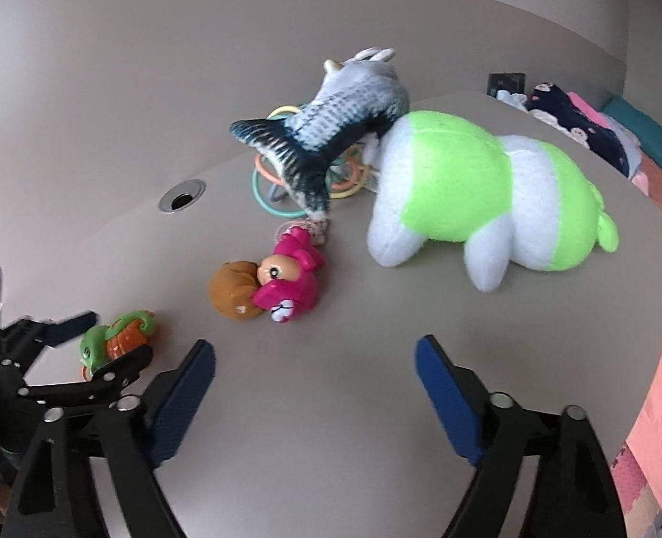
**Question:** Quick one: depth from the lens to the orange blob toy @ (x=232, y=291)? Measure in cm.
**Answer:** Estimated at 21.1 centimetres.

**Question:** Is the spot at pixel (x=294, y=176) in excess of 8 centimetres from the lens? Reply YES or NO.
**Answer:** YES

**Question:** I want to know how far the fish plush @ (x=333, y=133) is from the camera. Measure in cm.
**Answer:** About 18.6 centimetres.

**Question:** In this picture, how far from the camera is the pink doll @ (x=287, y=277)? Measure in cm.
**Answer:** About 21.0 centimetres.

